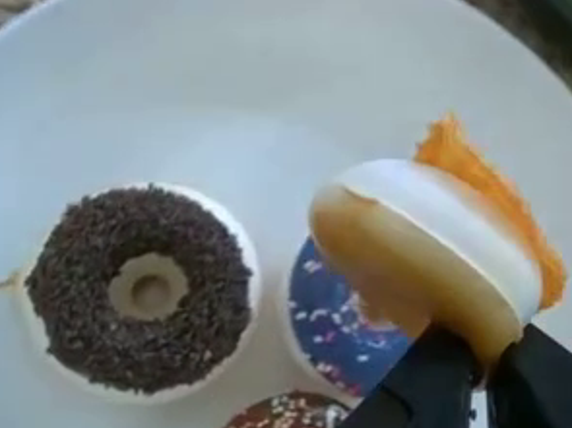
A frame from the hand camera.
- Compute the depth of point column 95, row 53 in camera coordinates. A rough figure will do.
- Approximately 16cm.
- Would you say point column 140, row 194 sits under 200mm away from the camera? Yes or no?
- yes
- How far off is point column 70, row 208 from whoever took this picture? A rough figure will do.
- The camera is 14cm from point column 70, row 208.
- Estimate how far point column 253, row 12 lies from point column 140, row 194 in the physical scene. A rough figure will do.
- Best guess: 6cm.
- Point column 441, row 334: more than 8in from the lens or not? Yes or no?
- no
